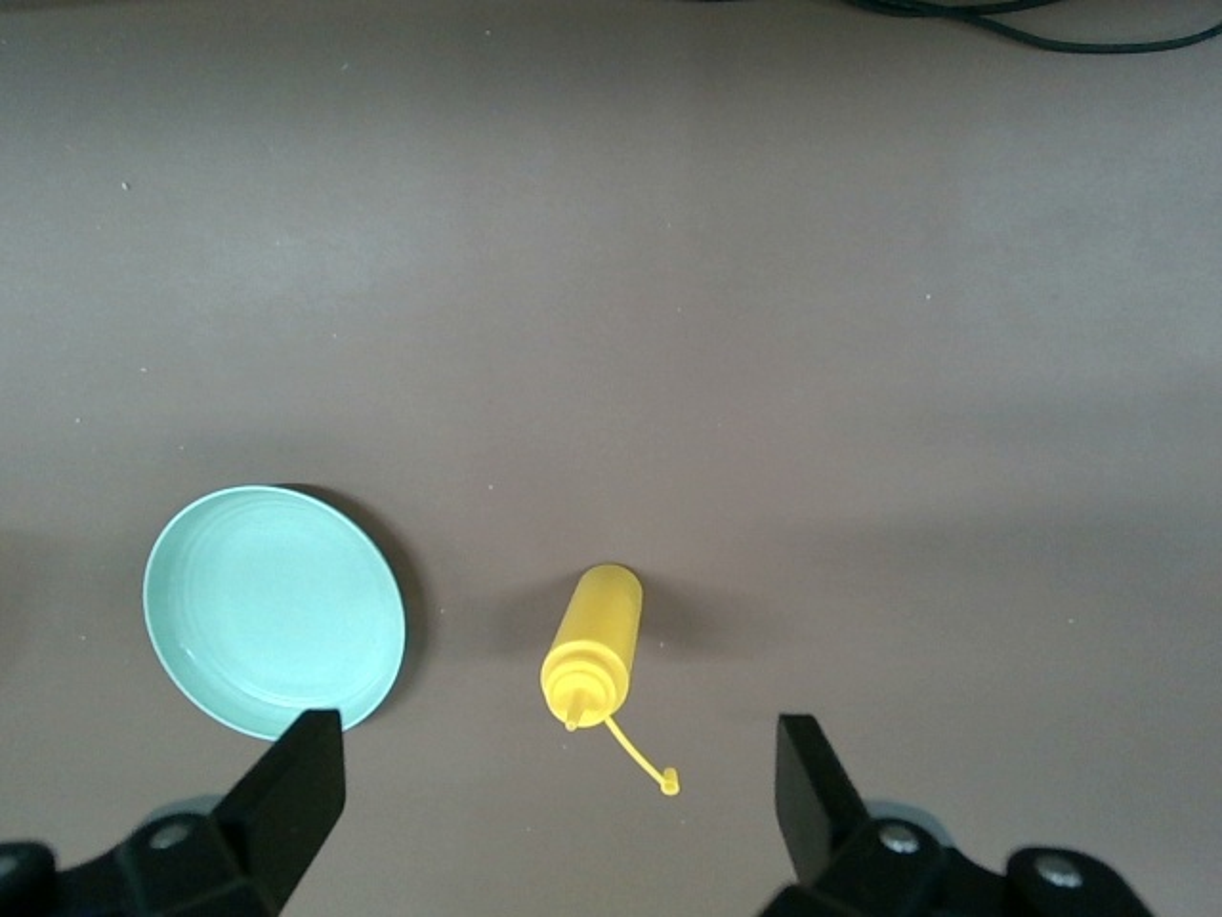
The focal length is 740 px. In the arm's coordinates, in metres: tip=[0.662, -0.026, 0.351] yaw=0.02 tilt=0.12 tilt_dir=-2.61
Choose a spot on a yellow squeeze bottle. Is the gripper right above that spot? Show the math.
Yellow squeeze bottle: at (587, 667)
Going straight down, the gripper lands at: (646, 460)
Error right in the image: about -0.024 m
Error up in the image: about -0.085 m
Image right, in the arm's axes = (cos(yaw), sin(yaw)) = (cos(0.02), sin(0.02)) = (1.000, 0.020)
Image up, in the arm's axes = (-sin(yaw), cos(yaw)) = (-0.020, 1.000)
Move = error right * image right + error up * image up = -0.024 * (1.000, 0.020) + (-0.085) * (-0.020, 1.000) = (-0.022, -0.085) m
New position = tip + move = (0.662, -0.026) + (-0.022, -0.085) = (0.640, -0.111) m
Length of the move = sqrt((-0.022)^2 + (-0.085)^2) = 0.088 m
Lined up (within 0.02 m)? 0.088 >= 0.02, so no
